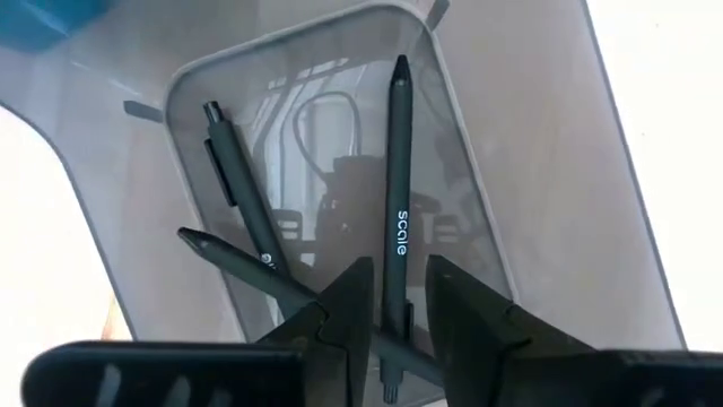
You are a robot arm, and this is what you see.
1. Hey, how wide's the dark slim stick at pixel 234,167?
1.2 cm
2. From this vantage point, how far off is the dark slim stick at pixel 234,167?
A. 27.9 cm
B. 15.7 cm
B.
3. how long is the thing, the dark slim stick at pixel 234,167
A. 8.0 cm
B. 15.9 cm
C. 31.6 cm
A.
